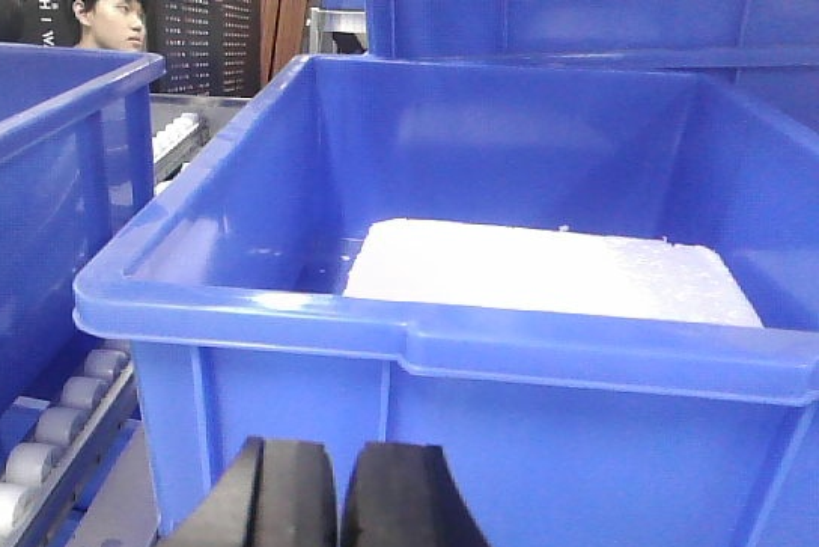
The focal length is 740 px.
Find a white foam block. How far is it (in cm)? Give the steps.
Location: (438, 262)
Opposite edges: (358, 256), (736, 284)
Size in the image = sqrt((736 - 358)**2 + (284 - 256)**2) = 379 px
Real size ~ 24.1 cm
Distance from the camera = focal length * real size / size in the image = 740 * 24.1 / 379 = 47.1 cm
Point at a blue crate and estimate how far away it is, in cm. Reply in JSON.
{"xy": [3, 161], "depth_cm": 43.2}
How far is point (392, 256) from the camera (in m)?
0.515
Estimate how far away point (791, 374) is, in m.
0.224
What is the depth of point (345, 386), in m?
0.265
